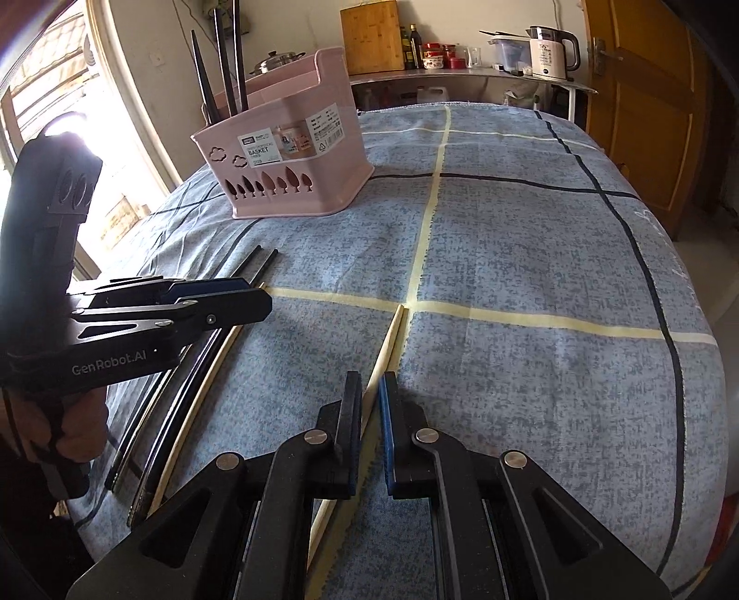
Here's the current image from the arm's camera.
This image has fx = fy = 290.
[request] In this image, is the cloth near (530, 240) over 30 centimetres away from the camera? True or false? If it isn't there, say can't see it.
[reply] false
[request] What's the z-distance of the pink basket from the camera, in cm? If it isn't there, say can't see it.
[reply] 22.6
